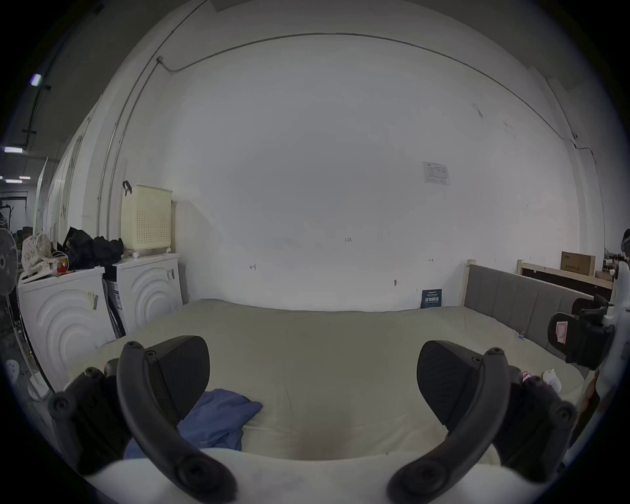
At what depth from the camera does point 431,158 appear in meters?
1.09

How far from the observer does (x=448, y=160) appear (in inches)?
42.50

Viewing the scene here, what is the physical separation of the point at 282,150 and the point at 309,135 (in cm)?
21.8

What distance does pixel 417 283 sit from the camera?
3.825ft

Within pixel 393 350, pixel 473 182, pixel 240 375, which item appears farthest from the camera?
pixel 473 182

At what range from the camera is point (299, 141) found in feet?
3.71

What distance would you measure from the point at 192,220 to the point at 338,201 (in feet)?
3.63

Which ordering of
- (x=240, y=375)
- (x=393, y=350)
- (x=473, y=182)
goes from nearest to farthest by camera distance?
(x=240, y=375) → (x=393, y=350) → (x=473, y=182)

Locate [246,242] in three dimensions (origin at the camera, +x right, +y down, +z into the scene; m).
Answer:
(-0.470, -0.068, 1.210)

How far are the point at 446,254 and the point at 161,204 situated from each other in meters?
2.13

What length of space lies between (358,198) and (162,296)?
4.792 ft

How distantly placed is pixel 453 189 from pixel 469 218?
0.26 m

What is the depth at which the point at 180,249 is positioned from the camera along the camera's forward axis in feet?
4.10

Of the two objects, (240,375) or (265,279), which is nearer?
(240,375)

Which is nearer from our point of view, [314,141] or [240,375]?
[240,375]

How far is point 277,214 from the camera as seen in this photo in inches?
46.54

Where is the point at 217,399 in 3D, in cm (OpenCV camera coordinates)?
(-28.4, 42.3, 37.7)

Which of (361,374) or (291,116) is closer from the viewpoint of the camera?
(361,374)

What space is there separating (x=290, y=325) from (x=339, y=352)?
33.7cm

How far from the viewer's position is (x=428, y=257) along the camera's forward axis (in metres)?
1.15

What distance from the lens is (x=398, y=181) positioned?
1.12m

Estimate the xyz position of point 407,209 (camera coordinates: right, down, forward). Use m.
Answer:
(0.613, -0.294, 1.134)

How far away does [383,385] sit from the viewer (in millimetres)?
478
